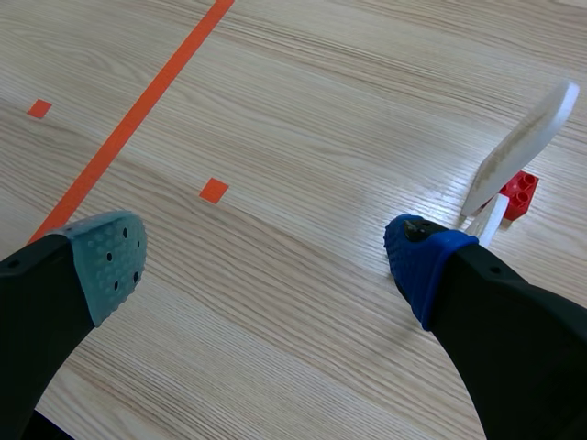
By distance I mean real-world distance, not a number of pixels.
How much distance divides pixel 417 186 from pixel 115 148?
0.928 ft

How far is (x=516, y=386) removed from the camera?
0.237 ft

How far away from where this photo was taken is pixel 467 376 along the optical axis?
8.9 cm

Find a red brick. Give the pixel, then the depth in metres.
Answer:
(518,192), 0.266 metres

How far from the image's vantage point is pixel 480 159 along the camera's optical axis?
1.002 feet

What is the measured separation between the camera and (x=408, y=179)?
30.5 cm

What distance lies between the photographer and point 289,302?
0.278 metres

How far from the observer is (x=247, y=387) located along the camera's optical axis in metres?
0.259

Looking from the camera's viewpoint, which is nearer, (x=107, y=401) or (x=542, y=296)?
(x=542, y=296)

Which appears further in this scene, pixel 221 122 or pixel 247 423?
pixel 221 122

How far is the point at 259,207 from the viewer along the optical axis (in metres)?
0.309

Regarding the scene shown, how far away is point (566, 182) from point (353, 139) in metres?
0.179

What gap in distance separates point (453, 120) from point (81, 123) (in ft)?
1.181

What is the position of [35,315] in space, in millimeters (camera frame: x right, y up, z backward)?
(-57, -21, -76)

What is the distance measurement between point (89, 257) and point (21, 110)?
384 millimetres

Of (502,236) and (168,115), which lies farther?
(168,115)

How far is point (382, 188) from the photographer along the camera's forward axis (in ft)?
1.000

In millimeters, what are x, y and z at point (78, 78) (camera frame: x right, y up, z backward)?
(-236, 150, -379)
